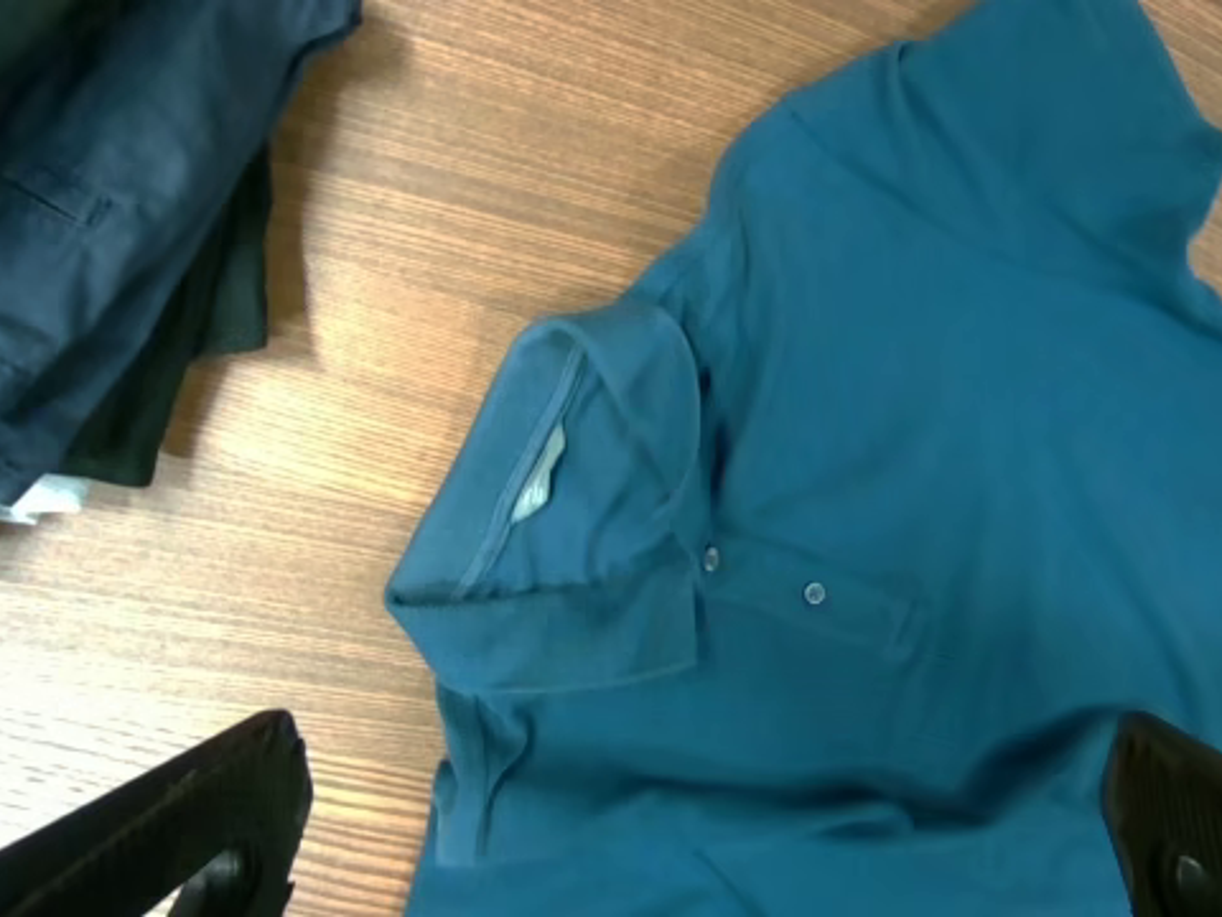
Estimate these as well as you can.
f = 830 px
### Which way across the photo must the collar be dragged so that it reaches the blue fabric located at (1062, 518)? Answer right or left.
Right.

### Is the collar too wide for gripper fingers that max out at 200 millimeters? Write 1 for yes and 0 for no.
0

